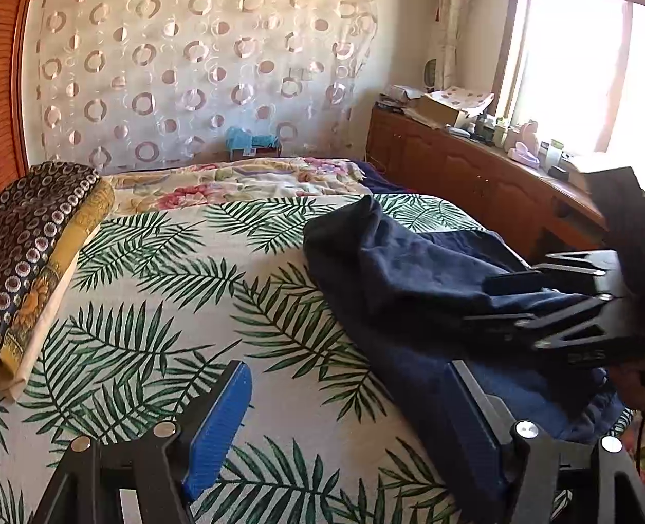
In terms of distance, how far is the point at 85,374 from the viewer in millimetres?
185

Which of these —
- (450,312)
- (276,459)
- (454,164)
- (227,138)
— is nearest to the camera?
(276,459)

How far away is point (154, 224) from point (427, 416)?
0.374 meters

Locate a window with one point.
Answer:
(621, 96)

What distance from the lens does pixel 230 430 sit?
0.281 ft

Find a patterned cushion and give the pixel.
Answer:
(10,261)

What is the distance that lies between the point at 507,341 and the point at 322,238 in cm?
21.0

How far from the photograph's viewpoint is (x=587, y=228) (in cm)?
93.7

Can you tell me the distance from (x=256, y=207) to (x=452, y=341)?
300 millimetres

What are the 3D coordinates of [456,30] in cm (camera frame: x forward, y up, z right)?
(154.8, 157.2, 83.5)

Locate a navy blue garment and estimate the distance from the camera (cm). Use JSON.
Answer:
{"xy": [405, 292], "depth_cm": 25.3}

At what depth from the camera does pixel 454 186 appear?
1.546 meters

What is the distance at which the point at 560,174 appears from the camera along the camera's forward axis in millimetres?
1206

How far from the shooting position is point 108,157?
1.570 meters

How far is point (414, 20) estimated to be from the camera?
171.9cm

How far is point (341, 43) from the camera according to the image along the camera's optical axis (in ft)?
5.569

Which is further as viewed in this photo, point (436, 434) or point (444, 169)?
point (444, 169)

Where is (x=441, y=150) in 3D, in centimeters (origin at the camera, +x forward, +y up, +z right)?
(158.2, 62.3, 63.8)

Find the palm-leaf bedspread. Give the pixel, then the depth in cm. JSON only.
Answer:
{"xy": [159, 302], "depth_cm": 26.2}

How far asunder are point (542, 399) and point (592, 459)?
0.164m

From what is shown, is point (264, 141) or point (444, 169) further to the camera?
point (264, 141)
